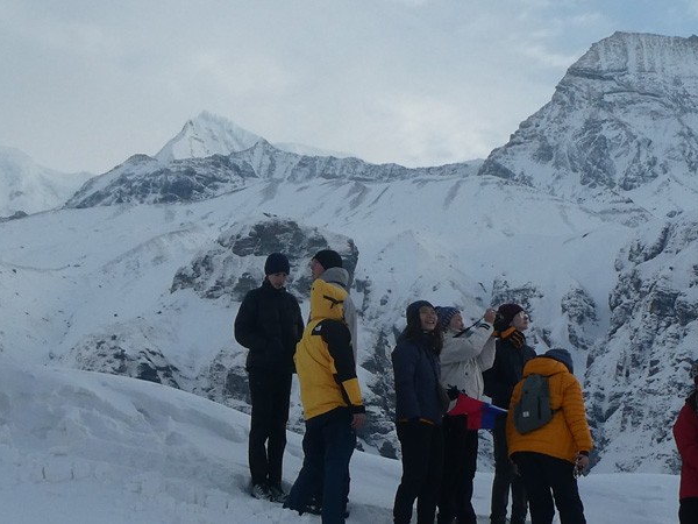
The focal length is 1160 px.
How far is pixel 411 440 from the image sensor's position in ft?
27.2

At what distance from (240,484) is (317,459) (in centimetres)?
100

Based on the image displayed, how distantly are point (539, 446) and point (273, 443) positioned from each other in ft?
6.86

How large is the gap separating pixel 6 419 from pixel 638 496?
243 inches

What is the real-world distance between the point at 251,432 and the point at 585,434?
2.55 m

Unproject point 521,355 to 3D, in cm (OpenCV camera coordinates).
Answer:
(142, 78, 985)

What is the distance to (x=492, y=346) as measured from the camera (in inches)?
362

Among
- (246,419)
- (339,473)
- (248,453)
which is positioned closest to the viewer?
(339,473)

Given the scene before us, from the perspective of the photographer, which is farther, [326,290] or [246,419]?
[246,419]

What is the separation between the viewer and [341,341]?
811 centimetres

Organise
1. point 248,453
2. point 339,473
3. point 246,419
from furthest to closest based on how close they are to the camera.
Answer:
1. point 246,419
2. point 248,453
3. point 339,473

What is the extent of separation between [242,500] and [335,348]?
1.45m

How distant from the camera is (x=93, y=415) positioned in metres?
10.3

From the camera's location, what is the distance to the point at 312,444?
8.29 meters

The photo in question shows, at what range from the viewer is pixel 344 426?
8.20m

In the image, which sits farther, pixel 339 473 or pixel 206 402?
pixel 206 402

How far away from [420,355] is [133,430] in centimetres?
326

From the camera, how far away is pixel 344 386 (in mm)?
8044

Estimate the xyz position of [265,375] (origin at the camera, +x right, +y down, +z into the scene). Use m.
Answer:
(-0.64, 0.87, 8.92)

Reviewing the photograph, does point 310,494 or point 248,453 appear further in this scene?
point 248,453

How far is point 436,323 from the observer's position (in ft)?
28.6

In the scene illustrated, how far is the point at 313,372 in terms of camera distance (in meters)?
8.27

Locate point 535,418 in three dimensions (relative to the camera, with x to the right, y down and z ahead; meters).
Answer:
(1.27, 1.08, 8.17)
